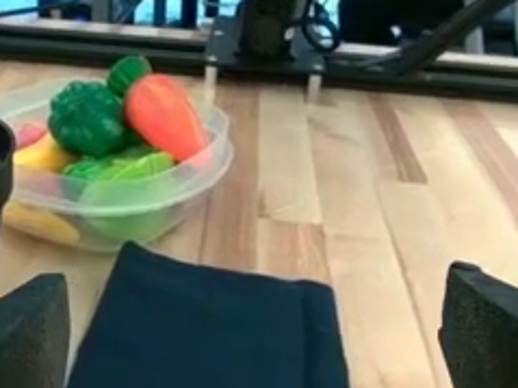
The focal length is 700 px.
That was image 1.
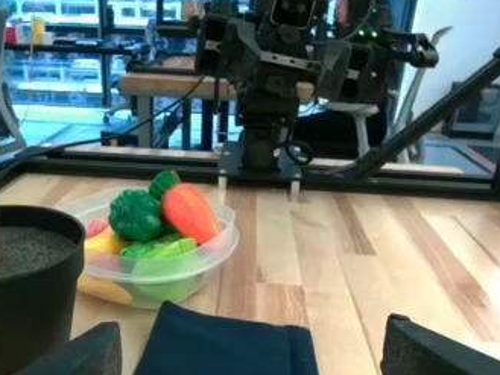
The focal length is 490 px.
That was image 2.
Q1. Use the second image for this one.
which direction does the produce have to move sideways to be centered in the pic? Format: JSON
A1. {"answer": "right"}

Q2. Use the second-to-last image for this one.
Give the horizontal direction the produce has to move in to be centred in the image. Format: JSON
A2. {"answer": "right"}

